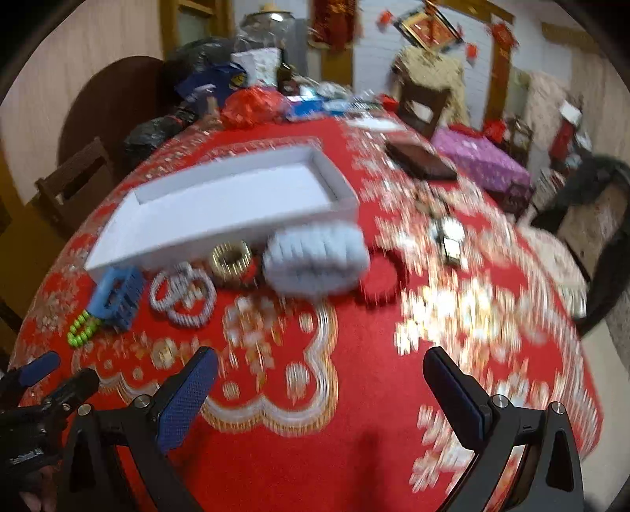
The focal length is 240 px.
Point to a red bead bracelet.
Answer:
(379, 278)

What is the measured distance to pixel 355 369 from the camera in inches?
6.30

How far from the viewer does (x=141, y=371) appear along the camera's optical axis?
0.15m

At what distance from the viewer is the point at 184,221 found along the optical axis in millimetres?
287

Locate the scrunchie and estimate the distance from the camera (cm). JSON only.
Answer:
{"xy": [315, 259], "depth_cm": 17.5}

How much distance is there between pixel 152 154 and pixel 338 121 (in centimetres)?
61.4

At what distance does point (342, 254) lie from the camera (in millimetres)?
176

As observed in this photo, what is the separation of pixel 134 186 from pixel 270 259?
1.669ft

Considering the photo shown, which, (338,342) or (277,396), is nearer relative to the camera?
(277,396)

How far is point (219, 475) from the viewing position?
4.30 inches

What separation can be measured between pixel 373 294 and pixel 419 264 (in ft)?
0.21

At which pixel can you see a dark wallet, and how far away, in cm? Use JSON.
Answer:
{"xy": [419, 161], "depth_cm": 35.9}

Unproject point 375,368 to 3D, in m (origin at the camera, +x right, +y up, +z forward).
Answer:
(0.041, -0.062, 0.160)

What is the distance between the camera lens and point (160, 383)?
14.9 centimetres

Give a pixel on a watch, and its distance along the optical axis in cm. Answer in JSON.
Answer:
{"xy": [449, 240], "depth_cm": 23.5}

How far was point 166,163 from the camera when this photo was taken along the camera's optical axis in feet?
1.61

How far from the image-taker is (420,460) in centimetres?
11.3

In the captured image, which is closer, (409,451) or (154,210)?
(409,451)

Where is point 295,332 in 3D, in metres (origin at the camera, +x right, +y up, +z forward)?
(-0.016, -0.040, 0.181)

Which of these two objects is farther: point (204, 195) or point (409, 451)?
point (204, 195)

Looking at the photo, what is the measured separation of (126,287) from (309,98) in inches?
28.94
